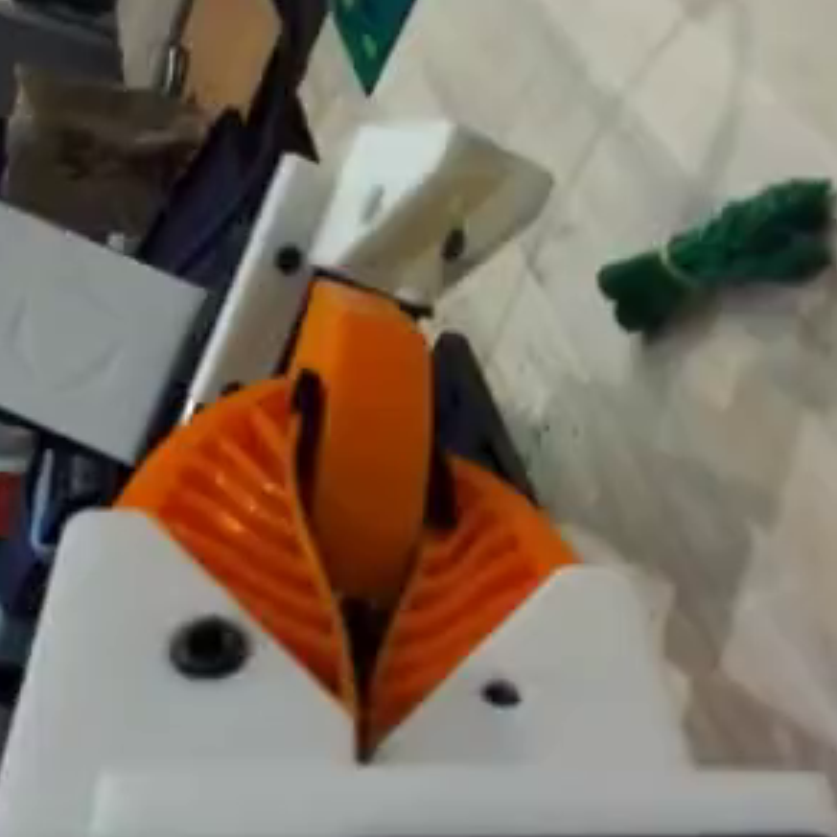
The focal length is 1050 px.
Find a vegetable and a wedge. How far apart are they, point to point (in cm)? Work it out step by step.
Vegetable: pixel (720, 251), depth ≈ 36.2 cm
Wedge: pixel (360, 461), depth ≈ 17.6 cm
Offset in the image plane ≈ 13.9 cm
Depth offset = 36.2 − 17.6 = 18.6 cm
Distance = √(offset in the image plane² + depth offset²) = √(13.9² + 18.6²) = 23.2 cm
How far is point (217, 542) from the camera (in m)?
0.163
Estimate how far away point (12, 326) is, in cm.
30.2
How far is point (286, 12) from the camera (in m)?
1.376
